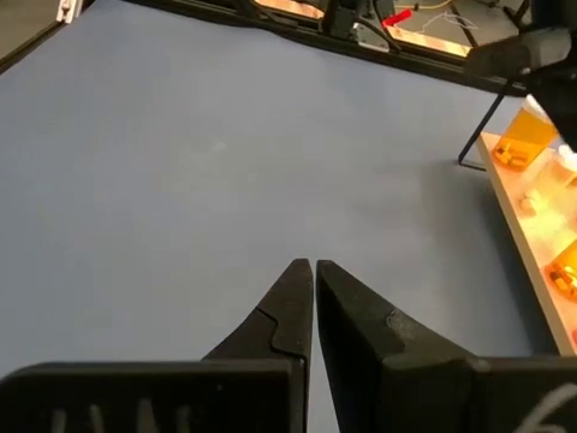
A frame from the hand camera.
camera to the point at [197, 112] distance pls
roughly 42.8 centimeters
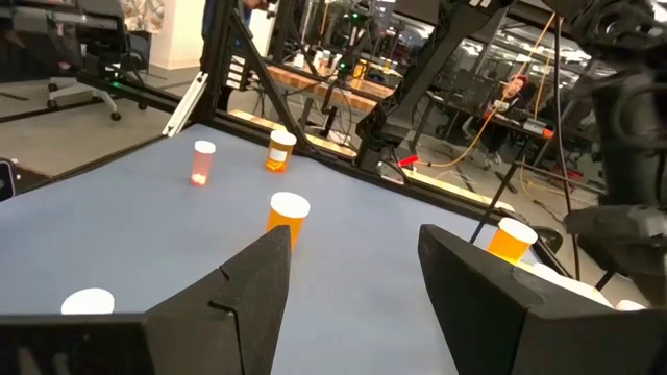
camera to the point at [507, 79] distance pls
roughly 360.6 centimeters
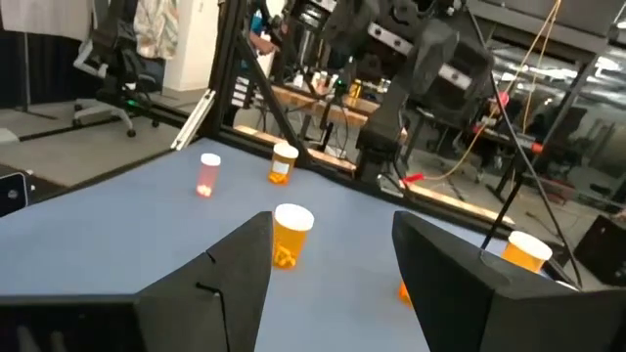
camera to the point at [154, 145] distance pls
roughly 260.8 centimeters
